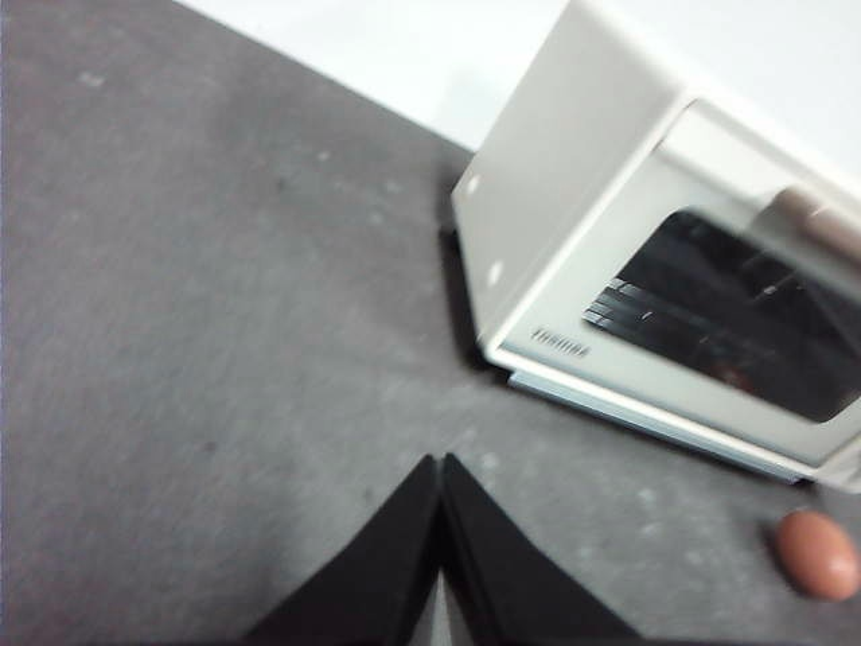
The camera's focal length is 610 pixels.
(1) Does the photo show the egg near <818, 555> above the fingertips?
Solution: No.
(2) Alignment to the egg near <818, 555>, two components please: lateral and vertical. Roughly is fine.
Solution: Translate 25 centimeters to the right and 21 centimeters down.
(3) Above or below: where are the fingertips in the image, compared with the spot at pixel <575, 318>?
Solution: In the image, the fingertips are below the spot at pixel <575, 318>.
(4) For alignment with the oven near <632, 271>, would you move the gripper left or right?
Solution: Right for the oven near <632, 271>.
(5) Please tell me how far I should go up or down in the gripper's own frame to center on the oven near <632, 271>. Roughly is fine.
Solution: In gripper coordinates, the vertical correction needed to align with the oven near <632, 271> is 2 centimeters down.
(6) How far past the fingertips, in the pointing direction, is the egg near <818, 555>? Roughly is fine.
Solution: Looks like 22 centimeters.
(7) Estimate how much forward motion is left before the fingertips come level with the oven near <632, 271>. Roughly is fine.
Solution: Still 23 centimeters.
